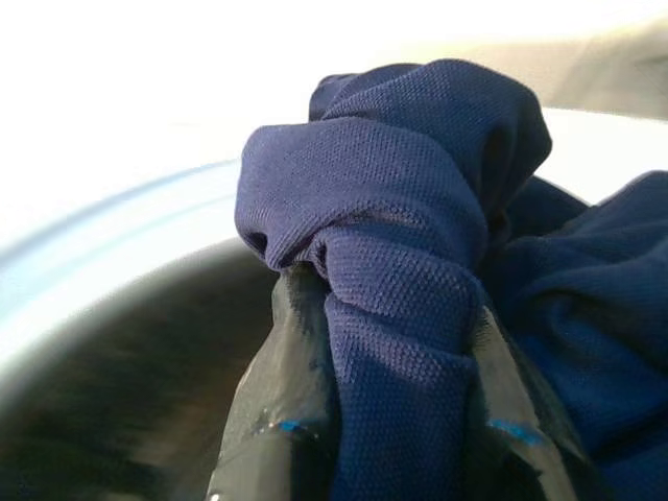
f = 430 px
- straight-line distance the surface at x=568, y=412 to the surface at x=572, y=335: 14 mm
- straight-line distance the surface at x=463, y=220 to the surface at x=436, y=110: 25 mm
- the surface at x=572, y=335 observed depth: 82 mm
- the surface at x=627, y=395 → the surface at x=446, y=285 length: 45 mm
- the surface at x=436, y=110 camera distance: 84 mm
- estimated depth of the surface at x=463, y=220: 74 mm
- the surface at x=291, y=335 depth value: 67 mm
